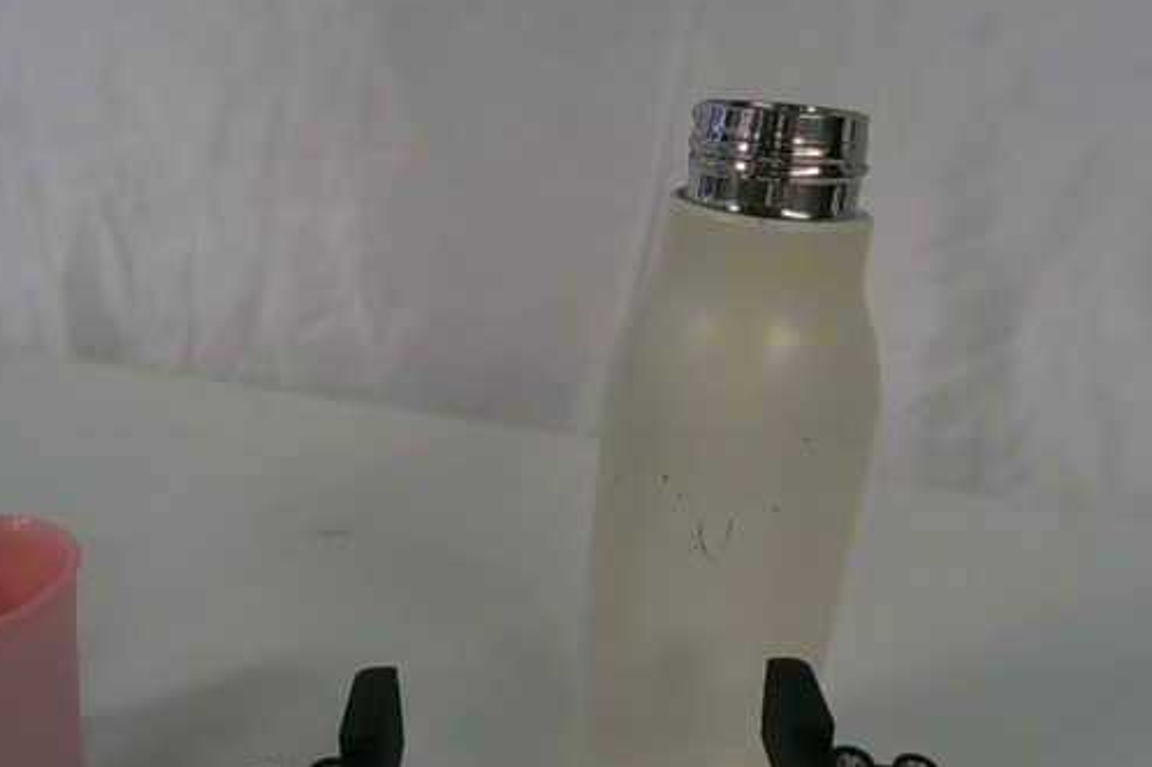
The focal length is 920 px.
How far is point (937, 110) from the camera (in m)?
0.54
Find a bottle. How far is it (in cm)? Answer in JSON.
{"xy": [742, 388], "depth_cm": 20.0}
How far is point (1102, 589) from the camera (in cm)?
45.3
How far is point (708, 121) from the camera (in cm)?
19.9
